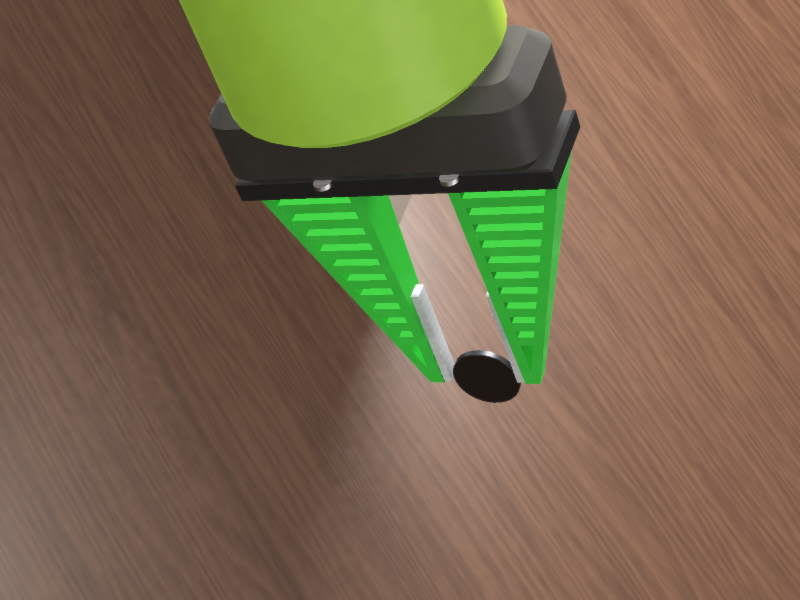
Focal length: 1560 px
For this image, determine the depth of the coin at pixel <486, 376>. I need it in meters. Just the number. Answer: 0.435
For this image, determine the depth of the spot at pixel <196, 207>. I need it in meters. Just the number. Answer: 1.446
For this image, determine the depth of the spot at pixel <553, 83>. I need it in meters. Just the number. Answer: 0.363
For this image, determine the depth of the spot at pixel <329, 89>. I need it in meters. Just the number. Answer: 0.335
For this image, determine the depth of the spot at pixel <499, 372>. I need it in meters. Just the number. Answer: 0.432
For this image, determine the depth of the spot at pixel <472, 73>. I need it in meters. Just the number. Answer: 0.346
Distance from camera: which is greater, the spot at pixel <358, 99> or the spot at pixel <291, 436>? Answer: spot at pixel <291, 436>
